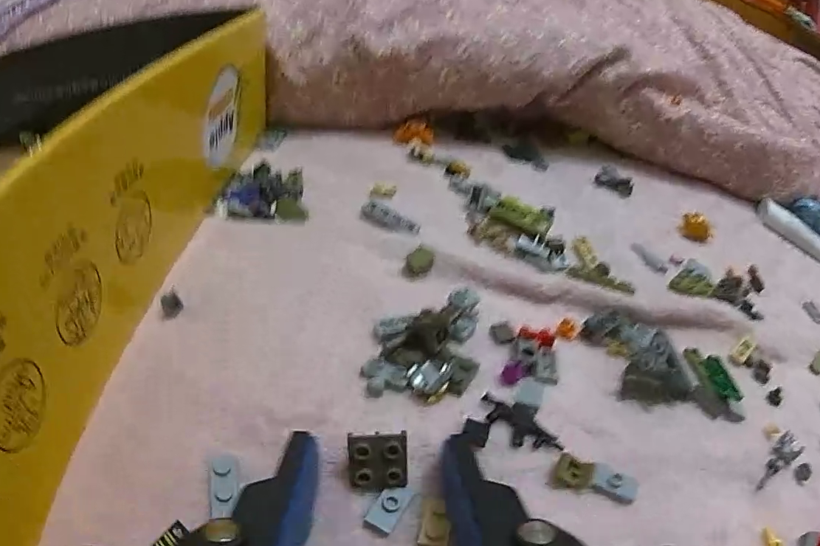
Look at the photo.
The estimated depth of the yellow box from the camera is 92 mm.
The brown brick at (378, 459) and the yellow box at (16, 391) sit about 102 mm from each other.
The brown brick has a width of 17 mm.
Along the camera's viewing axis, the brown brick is 120 mm out.
